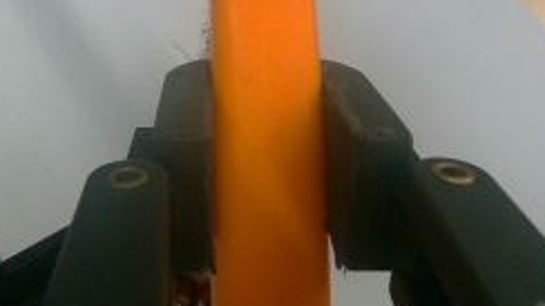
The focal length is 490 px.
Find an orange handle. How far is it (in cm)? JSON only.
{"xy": [269, 291], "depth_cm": 8.4}
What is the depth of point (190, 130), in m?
0.078
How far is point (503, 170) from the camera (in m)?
0.235
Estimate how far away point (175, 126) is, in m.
0.080
